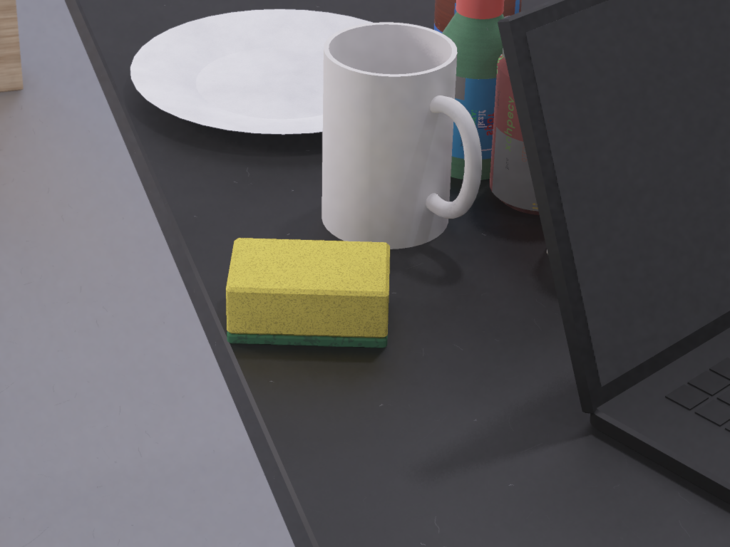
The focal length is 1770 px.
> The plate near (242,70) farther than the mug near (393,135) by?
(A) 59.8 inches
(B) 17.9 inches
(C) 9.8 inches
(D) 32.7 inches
C
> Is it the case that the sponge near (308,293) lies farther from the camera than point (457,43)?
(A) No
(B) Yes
A
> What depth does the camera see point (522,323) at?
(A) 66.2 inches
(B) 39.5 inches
B
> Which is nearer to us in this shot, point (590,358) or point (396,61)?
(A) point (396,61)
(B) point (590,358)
B
